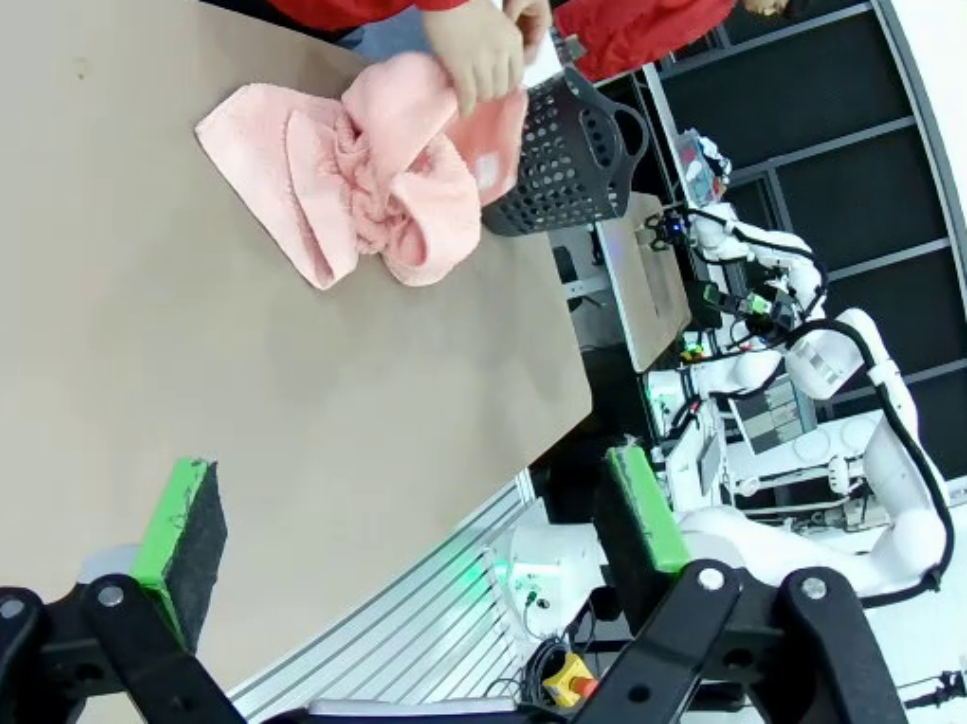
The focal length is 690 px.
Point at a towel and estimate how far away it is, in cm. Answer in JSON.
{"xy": [383, 173], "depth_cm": 72.4}
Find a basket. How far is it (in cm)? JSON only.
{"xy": [577, 163], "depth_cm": 90.6}
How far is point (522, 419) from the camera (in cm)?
97.4
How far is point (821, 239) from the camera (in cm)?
421.0
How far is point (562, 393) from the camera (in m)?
1.126
